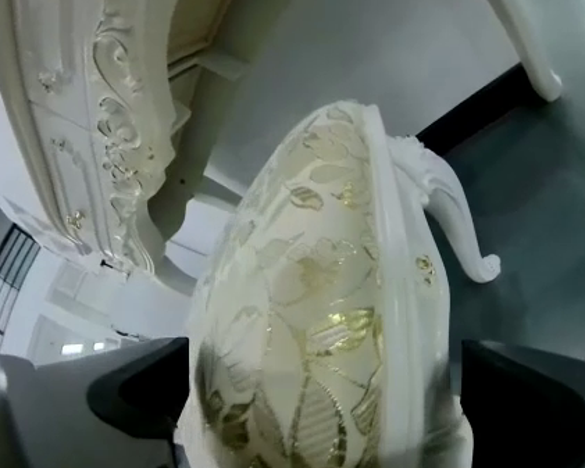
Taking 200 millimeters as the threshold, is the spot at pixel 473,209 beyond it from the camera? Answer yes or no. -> Yes
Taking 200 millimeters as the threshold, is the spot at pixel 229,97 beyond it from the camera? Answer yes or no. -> Yes
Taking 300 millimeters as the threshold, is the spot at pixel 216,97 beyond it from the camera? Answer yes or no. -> Yes
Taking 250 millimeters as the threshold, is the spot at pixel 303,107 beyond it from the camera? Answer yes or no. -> Yes
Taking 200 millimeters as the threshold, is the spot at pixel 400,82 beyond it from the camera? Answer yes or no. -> Yes
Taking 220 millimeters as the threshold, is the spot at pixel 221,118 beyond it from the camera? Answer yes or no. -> Yes
